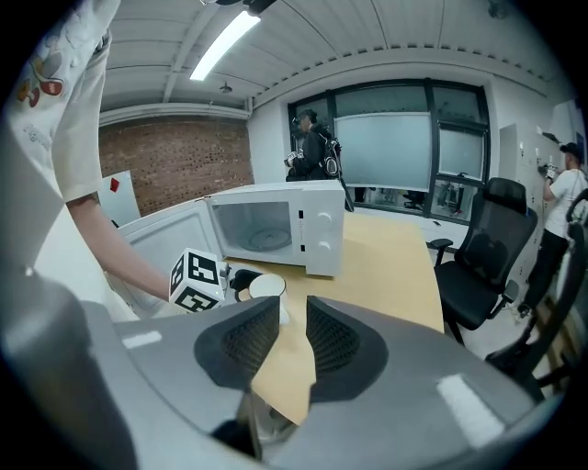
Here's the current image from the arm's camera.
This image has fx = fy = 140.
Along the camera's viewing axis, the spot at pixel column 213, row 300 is 0.179m out.
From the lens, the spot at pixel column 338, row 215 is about 0.306m away.
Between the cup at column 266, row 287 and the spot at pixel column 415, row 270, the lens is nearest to the cup at column 266, row 287.
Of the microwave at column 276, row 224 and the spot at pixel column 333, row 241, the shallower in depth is the spot at pixel column 333, row 241.
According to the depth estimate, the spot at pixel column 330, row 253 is 0.348m from the camera.
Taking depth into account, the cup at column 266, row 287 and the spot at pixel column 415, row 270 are 0.453m apart.
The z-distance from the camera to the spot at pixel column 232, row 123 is 2.241m.
